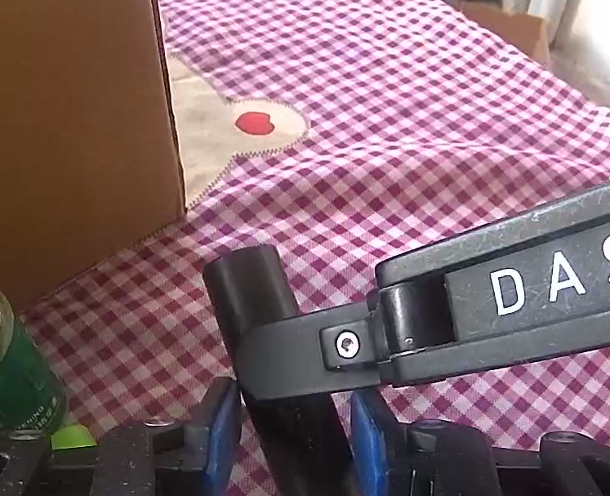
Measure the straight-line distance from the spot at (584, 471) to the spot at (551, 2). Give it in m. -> 1.156
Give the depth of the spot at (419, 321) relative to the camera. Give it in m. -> 0.084
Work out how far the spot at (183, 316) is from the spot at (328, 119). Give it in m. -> 0.110
